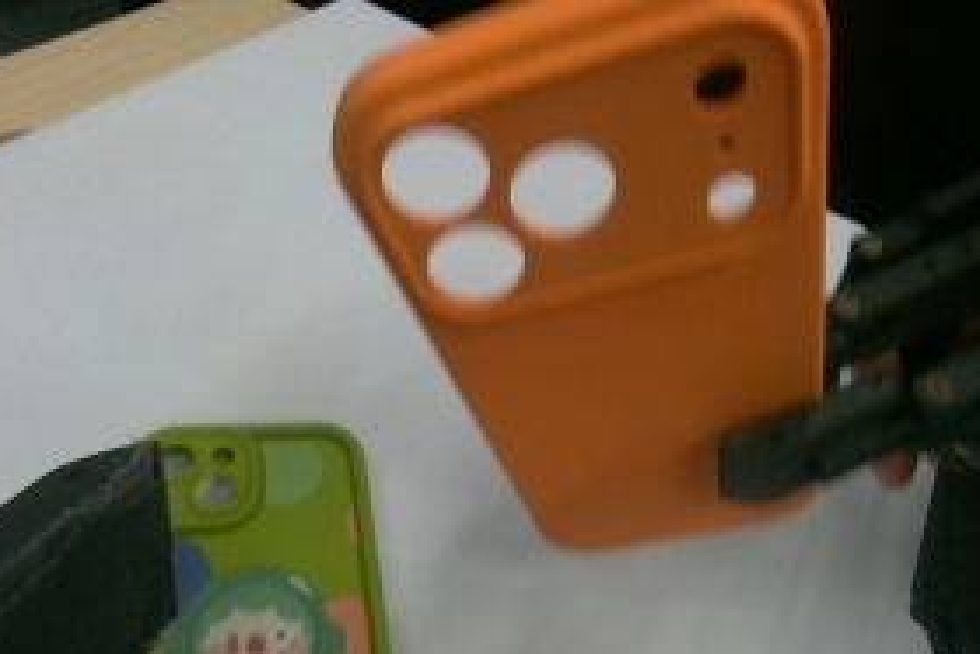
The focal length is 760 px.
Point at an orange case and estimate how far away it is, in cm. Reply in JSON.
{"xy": [621, 330], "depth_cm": 14.7}
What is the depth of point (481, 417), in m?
0.166
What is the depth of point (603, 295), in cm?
13.9
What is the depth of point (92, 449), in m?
0.253
